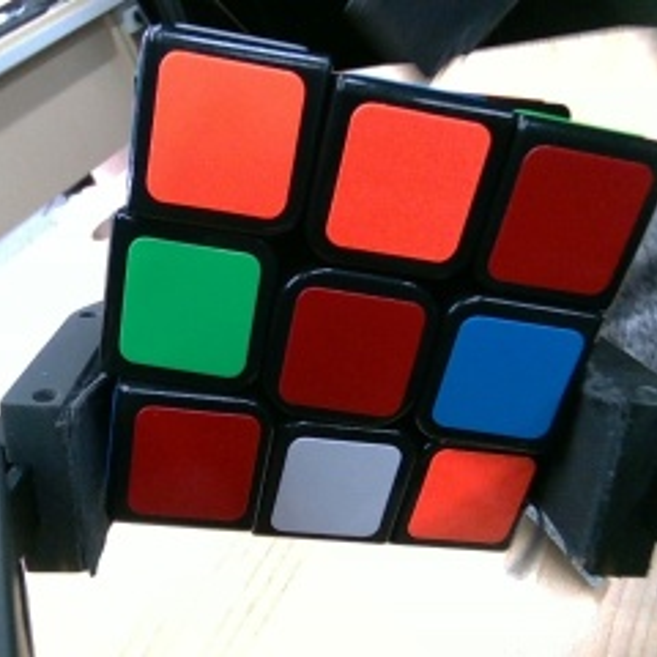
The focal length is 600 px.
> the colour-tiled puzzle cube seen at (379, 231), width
roughly 6.2 centimeters
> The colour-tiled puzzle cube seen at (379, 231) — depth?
roughly 7.2 centimeters
